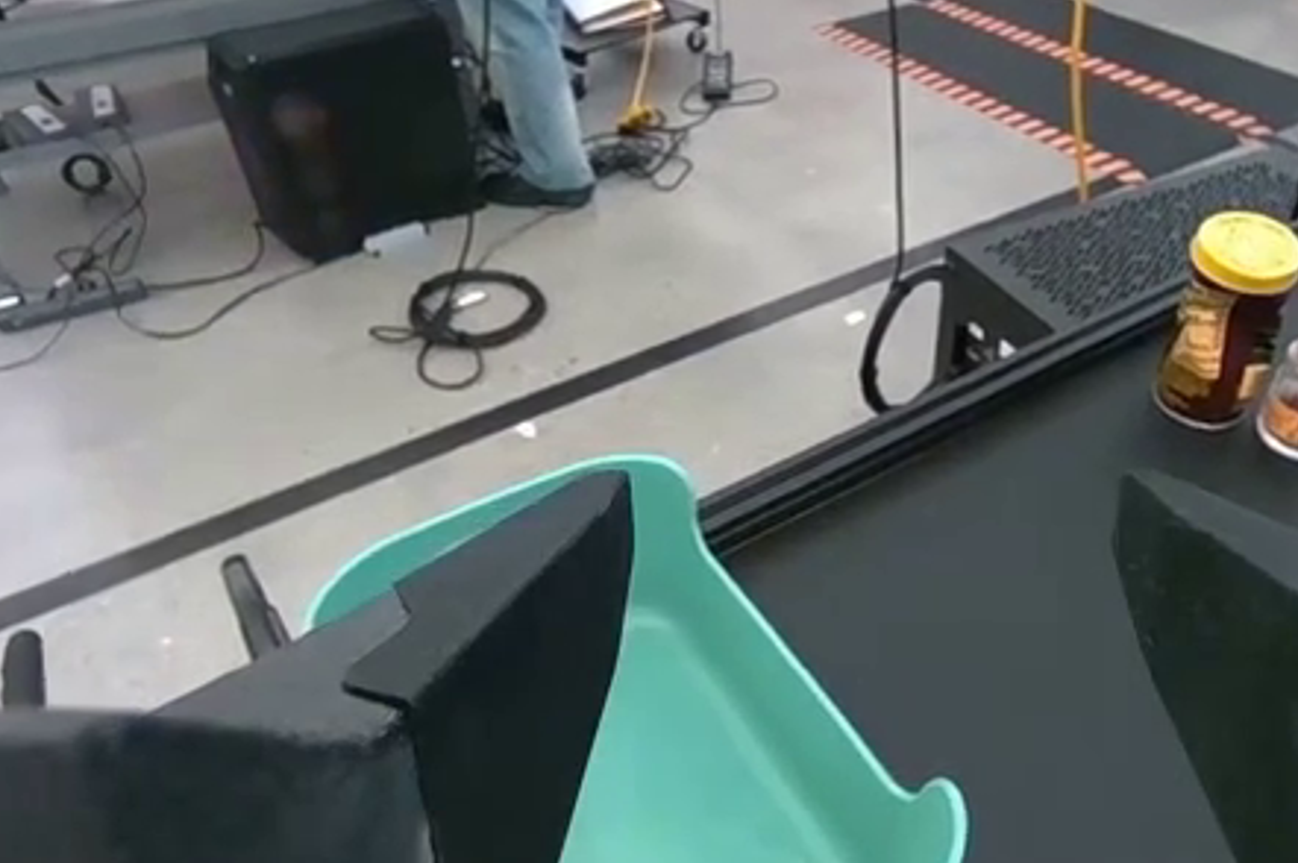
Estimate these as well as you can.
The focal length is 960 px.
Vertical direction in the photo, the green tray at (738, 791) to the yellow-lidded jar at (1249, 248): up.
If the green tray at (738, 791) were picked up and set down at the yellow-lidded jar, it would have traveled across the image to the right.
